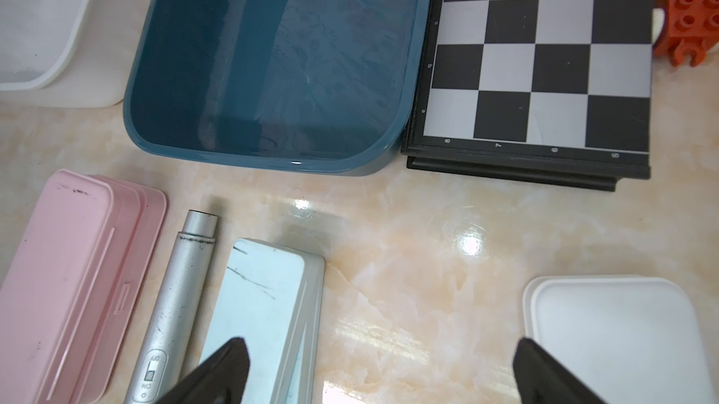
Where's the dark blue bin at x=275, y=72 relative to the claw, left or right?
Left.
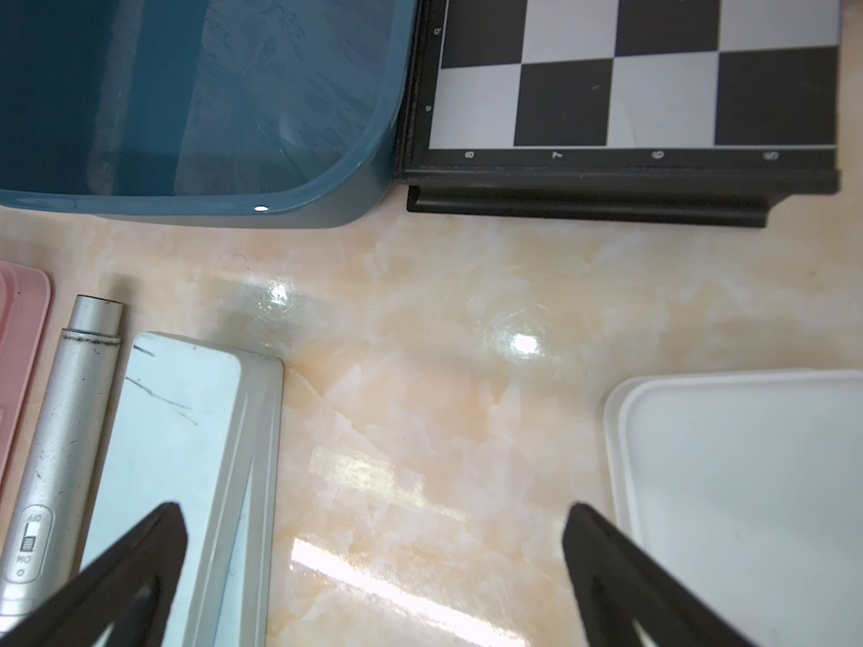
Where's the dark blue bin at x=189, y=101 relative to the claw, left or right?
Left.
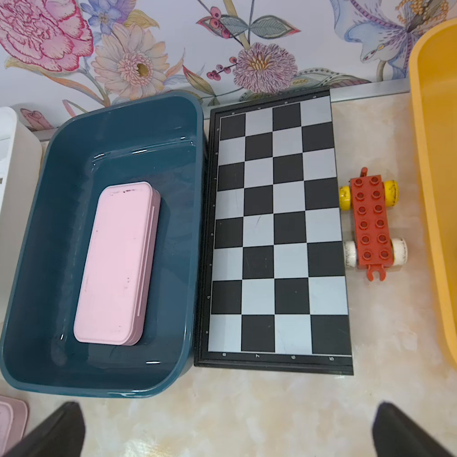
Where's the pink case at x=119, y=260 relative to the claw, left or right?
Left.
